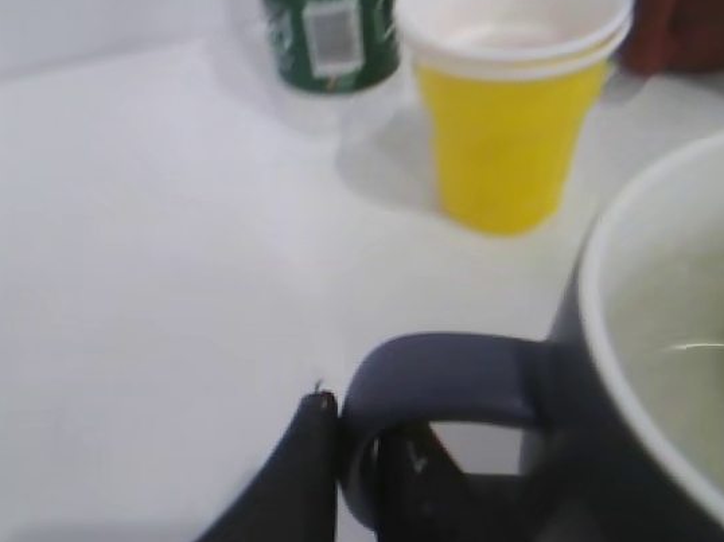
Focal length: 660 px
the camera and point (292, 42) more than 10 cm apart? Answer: Yes.
